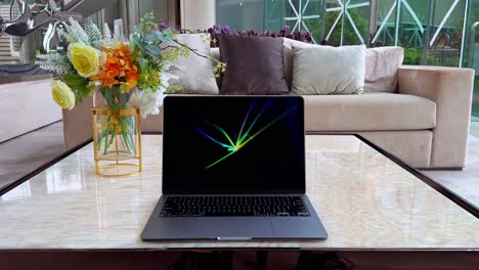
The camera depth at the laptop keyboard at (234, 207) is 1.31m.
The 3D distance between the spot at (151, 41) and the spot at (184, 160) comes to 0.28m.
The camera is separated from the spot at (127, 76) by 1.43m.
